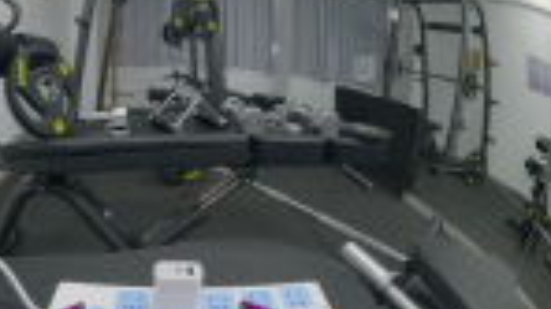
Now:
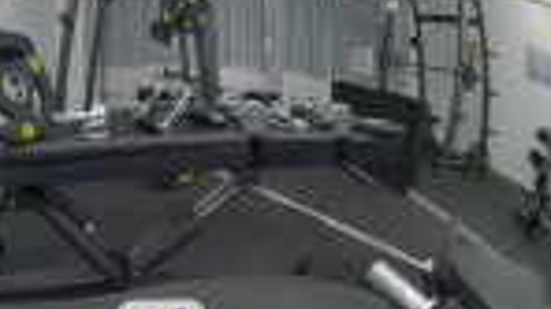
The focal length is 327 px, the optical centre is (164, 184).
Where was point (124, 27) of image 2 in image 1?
[136, 29]
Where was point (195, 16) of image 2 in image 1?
[205, 23]
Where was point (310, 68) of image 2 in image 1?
[317, 73]
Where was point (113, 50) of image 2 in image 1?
[125, 50]
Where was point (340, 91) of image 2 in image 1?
[343, 97]
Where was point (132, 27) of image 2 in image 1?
[143, 29]
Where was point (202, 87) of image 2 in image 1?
[210, 90]
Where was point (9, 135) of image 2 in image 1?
[43, 130]
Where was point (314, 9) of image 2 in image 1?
[321, 15]
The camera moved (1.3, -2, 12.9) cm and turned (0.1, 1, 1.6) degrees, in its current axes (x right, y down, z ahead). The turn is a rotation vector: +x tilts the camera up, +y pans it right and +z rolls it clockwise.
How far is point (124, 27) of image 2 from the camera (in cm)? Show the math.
Match in image 1: (136, 29)
Lens distortion: too large to triangulate
Depth by eye ≈ 407.5 cm
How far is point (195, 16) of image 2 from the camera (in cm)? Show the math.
Match in image 1: (205, 23)
Lens distortion: too large to triangulate
Depth by eye ≈ 178.2 cm
